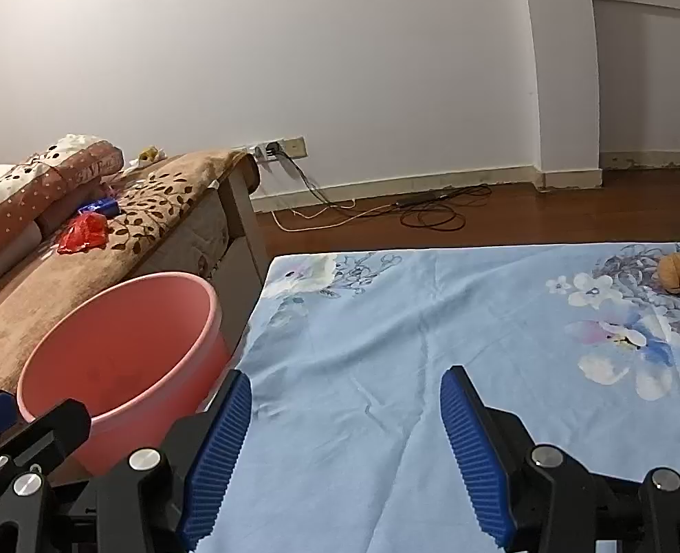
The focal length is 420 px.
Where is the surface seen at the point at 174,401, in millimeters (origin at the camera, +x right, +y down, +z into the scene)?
(-125, 94, 293)

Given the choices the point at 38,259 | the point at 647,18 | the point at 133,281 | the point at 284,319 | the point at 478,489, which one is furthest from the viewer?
the point at 647,18

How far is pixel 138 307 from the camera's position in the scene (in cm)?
45.1

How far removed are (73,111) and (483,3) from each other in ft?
6.733

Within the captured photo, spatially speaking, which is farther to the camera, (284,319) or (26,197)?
(26,197)

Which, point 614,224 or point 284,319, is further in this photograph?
point 614,224

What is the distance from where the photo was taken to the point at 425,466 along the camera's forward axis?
9.35 inches

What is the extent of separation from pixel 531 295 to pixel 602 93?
1779 millimetres

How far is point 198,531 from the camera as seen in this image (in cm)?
7.0

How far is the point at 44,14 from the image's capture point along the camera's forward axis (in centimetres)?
149.5

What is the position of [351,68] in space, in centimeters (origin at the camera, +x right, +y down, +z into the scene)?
(4.2, -85.2, 159.1)

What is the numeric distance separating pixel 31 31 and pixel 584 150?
2818mm

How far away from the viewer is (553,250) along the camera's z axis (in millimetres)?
370

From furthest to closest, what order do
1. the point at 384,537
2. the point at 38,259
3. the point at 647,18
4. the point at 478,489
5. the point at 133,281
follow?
the point at 647,18, the point at 38,259, the point at 133,281, the point at 384,537, the point at 478,489

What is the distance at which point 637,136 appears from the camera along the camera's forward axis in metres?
1.595

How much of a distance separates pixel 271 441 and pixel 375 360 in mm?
102

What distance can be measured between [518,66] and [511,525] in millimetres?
1814

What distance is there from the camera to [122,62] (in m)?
1.650

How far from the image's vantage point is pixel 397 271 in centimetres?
40.8

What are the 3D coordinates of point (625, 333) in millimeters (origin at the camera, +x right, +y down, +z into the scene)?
(226, 46, 279)

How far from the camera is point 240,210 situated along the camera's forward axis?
107.5cm

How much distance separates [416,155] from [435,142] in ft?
0.331

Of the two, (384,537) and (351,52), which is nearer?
(384,537)
